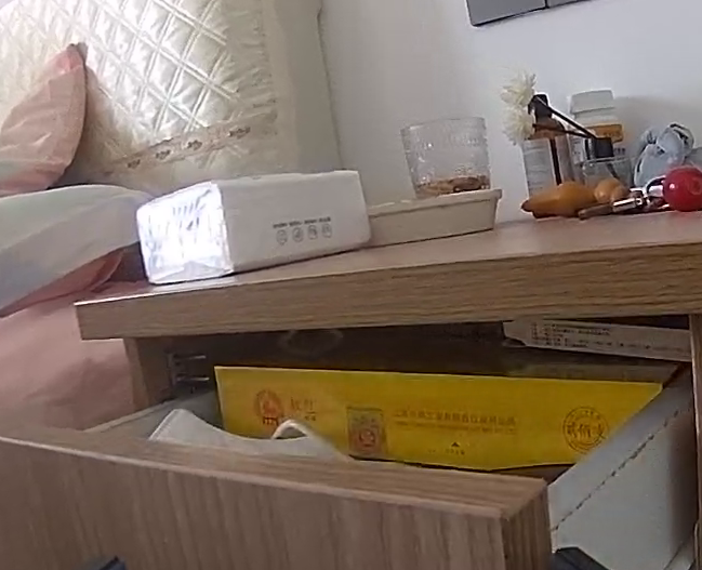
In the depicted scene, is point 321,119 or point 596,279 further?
point 321,119

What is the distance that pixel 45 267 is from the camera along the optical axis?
2.235 ft

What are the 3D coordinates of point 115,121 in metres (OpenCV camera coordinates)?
(-0.291, -0.208, 0.964)

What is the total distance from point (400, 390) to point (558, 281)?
129 mm

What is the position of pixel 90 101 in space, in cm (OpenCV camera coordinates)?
(-33.5, -24.5, 99.3)

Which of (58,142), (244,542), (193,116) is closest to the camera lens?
(244,542)

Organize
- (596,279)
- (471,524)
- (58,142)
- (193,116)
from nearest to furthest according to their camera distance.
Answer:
(471,524)
(596,279)
(193,116)
(58,142)

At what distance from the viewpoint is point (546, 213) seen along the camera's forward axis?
0.652 m

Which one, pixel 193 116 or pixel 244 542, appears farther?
pixel 193 116

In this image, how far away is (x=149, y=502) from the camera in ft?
0.536

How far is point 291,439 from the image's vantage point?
0.425 meters

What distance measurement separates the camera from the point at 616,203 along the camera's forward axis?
0.555 m

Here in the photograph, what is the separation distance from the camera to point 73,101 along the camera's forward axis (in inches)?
38.62

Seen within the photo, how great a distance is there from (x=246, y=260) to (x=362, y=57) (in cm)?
47.7

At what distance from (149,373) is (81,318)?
0.194 ft

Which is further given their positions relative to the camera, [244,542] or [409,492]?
[244,542]

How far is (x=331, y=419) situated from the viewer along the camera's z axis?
0.425m

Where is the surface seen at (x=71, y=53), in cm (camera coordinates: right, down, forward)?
(-36.5, -31.5, 99.7)

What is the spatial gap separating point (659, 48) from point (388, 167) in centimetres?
33.3

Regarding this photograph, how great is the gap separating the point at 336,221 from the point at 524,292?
271 millimetres

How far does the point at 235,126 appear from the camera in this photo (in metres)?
0.851

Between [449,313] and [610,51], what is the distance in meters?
0.503

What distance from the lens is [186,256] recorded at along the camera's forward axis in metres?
0.510
